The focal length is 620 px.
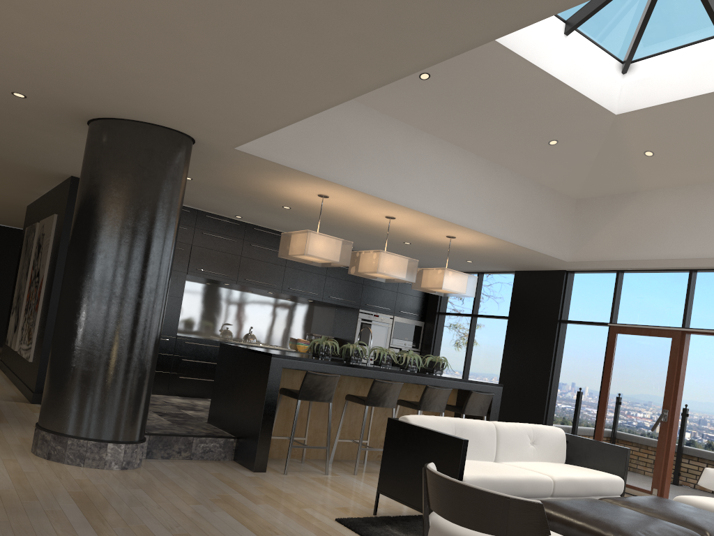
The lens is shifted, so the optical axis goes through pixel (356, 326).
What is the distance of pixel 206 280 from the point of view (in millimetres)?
8725

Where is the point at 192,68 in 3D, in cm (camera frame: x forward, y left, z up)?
(369, 99, 155)

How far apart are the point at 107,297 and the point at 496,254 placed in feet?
16.8

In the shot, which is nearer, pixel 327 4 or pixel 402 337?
pixel 327 4

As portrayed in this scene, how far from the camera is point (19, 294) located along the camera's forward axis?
930cm

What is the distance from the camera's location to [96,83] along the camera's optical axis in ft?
13.7

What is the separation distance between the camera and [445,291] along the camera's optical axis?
24.4 feet

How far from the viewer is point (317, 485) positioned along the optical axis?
211 inches

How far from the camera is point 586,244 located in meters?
7.71

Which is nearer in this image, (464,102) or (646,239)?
(464,102)

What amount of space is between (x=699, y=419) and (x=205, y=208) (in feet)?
24.3

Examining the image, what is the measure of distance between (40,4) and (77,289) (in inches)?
88.4

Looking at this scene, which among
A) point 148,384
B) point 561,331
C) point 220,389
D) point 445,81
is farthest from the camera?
point 561,331

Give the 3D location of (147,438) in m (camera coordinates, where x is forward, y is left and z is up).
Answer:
(5.34, 1.82, -0.97)

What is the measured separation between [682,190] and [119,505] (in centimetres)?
644

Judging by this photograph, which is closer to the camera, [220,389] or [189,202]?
[220,389]

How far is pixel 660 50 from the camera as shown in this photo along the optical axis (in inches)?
227

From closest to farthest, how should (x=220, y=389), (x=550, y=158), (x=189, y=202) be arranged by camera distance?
(x=220, y=389), (x=550, y=158), (x=189, y=202)

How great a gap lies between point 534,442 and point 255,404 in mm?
2520

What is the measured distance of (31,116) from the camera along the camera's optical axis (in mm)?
5188

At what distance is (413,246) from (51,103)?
16.3 feet

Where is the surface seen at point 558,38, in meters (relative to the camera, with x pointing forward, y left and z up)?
(5.49, -1.80, 2.57)

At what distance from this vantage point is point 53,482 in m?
4.24
